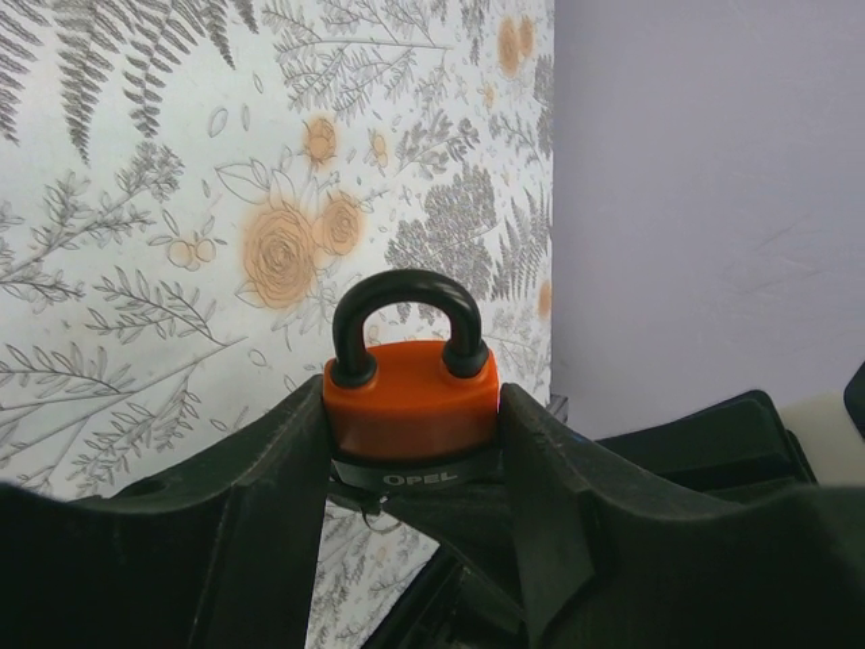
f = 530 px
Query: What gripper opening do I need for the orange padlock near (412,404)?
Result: The real-world width of the orange padlock near (412,404) is close to 4.1 cm.
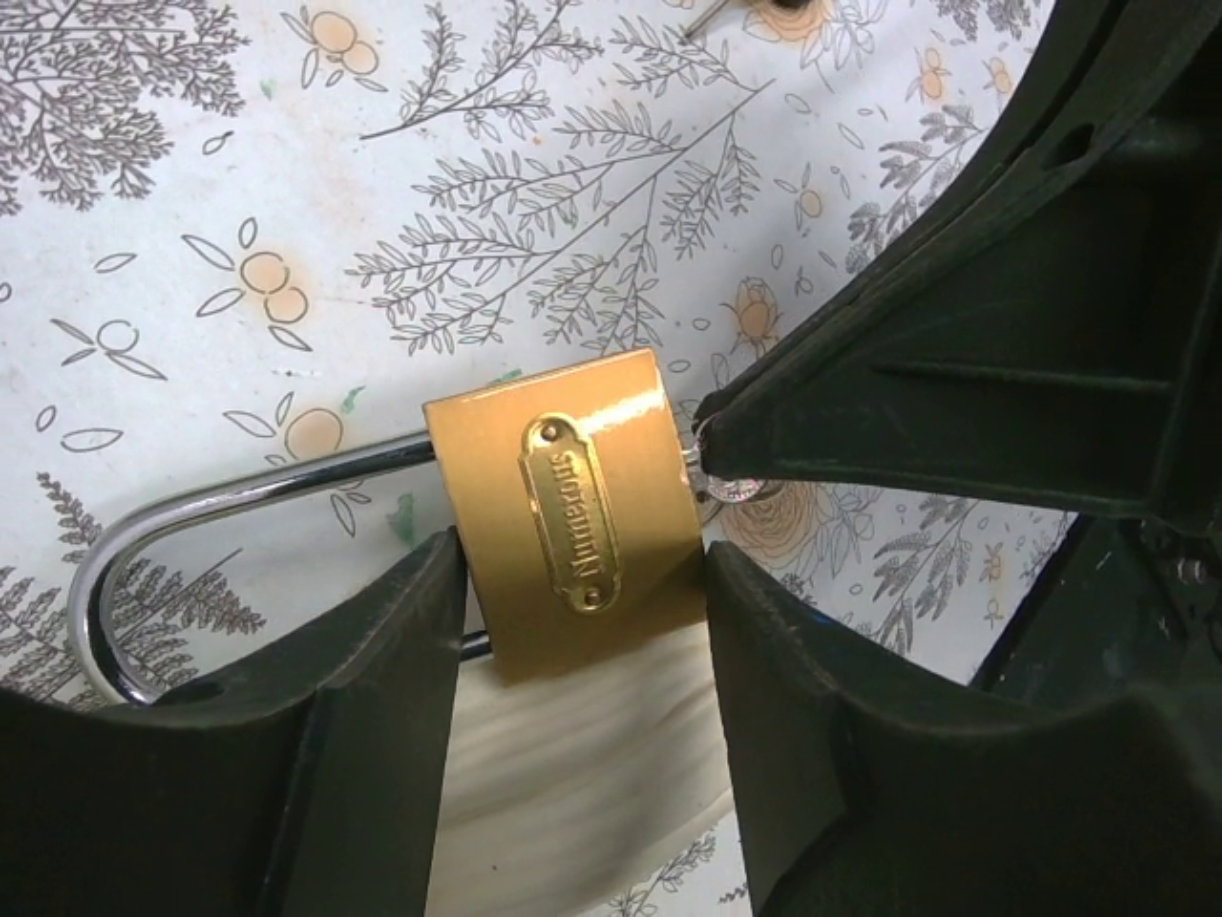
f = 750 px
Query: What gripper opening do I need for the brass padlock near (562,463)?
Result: The real-world width of the brass padlock near (562,463) is close to 4.4 cm.
